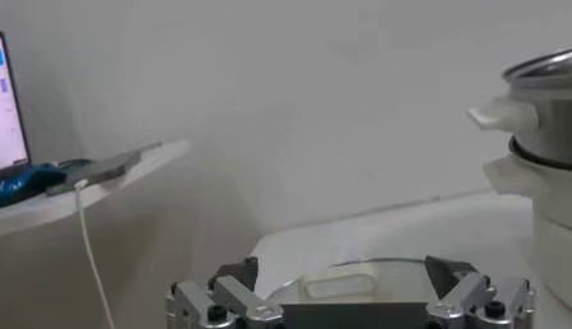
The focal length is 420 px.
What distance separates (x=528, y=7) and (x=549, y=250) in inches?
16.88

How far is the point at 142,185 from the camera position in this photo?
0.854m

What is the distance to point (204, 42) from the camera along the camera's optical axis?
2.471 ft

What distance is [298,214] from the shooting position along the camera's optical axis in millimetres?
789

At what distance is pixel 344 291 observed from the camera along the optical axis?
0.426 meters

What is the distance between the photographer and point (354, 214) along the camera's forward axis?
0.761 meters

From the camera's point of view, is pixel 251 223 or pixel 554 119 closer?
pixel 554 119

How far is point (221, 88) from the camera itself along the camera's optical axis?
76.6cm

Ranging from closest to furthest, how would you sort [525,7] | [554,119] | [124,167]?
[554,119]
[124,167]
[525,7]

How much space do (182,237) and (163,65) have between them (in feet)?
1.100

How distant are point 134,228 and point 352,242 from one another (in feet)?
1.555

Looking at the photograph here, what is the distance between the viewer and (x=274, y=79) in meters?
0.738

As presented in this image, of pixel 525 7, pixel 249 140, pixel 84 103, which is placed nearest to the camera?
pixel 525 7

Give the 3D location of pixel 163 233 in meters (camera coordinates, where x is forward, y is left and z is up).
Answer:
(0.869, 0.246, -0.141)

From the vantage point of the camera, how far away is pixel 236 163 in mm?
794

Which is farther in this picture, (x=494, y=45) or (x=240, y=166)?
(x=240, y=166)

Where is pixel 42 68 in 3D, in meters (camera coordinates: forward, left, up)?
(0.845, 0.468, 0.185)

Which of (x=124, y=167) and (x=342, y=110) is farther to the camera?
(x=342, y=110)

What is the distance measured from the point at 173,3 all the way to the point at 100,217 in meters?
0.457

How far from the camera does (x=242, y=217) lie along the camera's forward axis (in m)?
0.817

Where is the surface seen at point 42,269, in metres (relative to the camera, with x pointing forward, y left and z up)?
(0.976, 0.543, -0.236)

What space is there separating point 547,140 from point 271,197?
534mm

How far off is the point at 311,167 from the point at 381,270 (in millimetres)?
272
